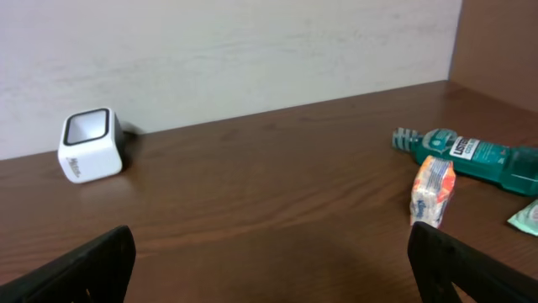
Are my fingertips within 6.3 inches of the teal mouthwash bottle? no
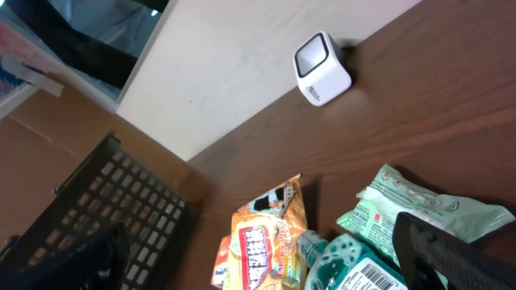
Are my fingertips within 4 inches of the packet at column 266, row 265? no
